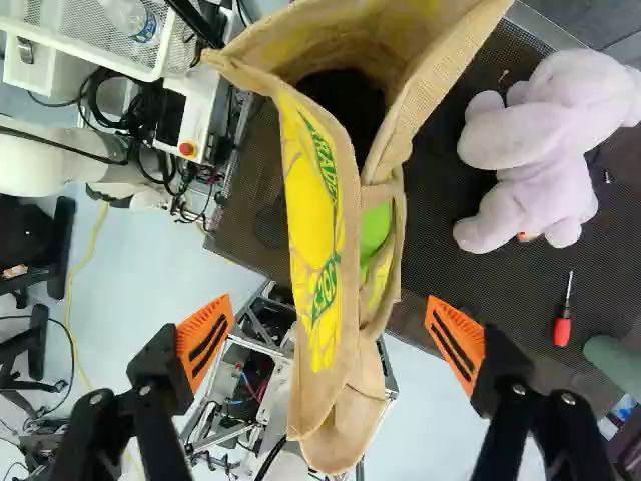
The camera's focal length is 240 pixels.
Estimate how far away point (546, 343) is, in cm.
54.8
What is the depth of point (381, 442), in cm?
147.7
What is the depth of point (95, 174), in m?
0.519
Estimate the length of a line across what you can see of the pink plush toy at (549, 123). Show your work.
Real size ≈ 24.7 cm
Edge pixels: (543, 233), (553, 54)
Size in the image = √((553 - 543)² + (233 - 54)²) = 179 px
